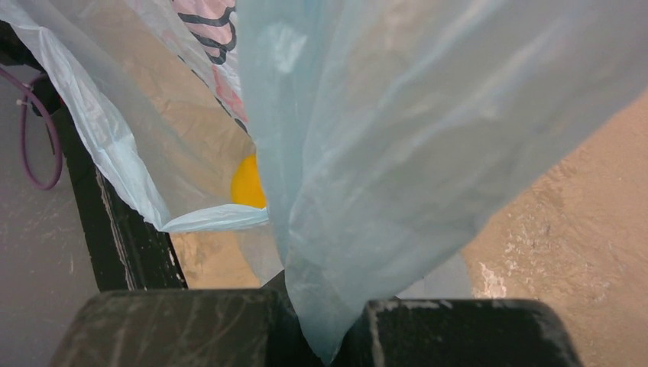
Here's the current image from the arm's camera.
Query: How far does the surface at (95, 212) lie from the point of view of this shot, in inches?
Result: 17.0 inches
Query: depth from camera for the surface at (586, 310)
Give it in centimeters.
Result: 26.1 centimeters
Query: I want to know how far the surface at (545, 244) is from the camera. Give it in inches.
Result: 10.9 inches
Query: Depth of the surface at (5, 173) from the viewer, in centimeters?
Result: 50.2 centimeters
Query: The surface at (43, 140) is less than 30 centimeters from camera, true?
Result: nope
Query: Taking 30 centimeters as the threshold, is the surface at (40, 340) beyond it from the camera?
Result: yep
